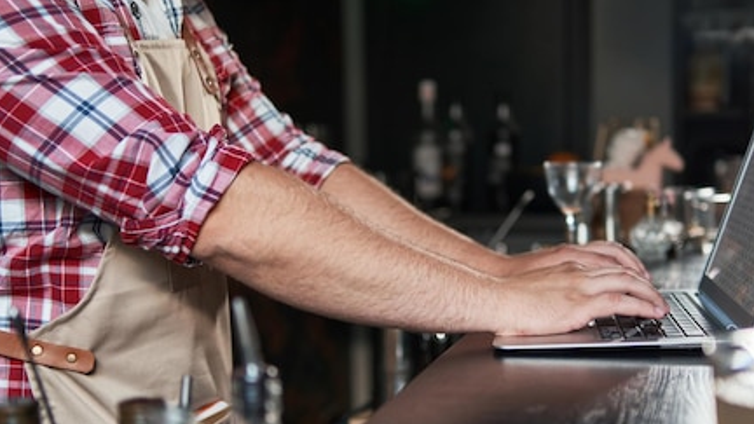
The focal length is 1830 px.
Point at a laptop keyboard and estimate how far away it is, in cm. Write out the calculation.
Pixel: (658, 328)
Edge pixels: (597, 332), (704, 316)
Size in pixels = sqrt((704 - 597)**2 + (332 - 316)**2) = 108 px
Real size ~ 9.4 cm
Depth = focal length * real size / size in pixels = 1830 * 9.4 / 108 = 159.3 cm
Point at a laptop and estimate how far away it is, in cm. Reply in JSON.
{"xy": [732, 248], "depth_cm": 172.8}
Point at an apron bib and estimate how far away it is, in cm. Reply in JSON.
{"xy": [143, 299], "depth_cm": 163.9}
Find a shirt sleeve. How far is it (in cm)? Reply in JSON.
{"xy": [253, 102], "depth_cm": 199.5}
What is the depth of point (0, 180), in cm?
156.9
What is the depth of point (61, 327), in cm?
159.1
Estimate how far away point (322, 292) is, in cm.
152.2
